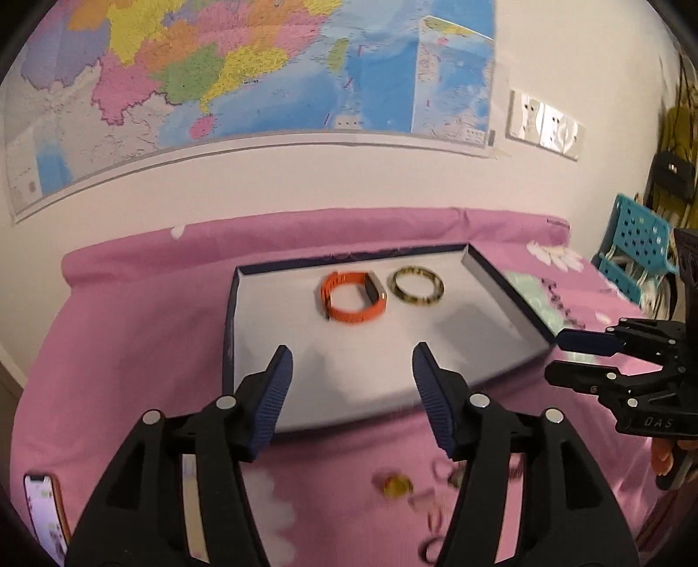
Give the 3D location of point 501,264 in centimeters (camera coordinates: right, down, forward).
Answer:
(21.8, -2.5, 34.6)

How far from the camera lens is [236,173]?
0.309 meters

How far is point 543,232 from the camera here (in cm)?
45.9

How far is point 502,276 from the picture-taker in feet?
0.937

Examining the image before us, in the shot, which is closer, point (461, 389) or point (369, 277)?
point (461, 389)

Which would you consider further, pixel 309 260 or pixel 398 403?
pixel 309 260

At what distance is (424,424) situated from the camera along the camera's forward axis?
17.9 cm

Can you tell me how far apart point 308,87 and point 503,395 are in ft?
1.287

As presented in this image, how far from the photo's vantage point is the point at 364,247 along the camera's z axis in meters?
0.320

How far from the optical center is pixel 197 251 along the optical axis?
329 mm

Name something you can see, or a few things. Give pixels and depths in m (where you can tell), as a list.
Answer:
- pink flowered cloth (109,340)
- orange watch (352,295): 0.285 m
- map (244,70): 0.228 m
- teal crate (641,234)
- tortoiseshell bangle (417,286)
- phone (46,519)

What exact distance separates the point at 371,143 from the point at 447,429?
34.5 centimetres

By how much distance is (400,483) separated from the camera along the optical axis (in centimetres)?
13.6

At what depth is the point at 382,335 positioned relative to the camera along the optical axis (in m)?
0.248

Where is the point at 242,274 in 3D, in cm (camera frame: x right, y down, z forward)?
(-12.1, -0.8, 28.1)

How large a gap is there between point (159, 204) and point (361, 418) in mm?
371

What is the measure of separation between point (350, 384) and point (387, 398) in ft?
0.105

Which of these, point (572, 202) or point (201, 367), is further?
point (572, 202)
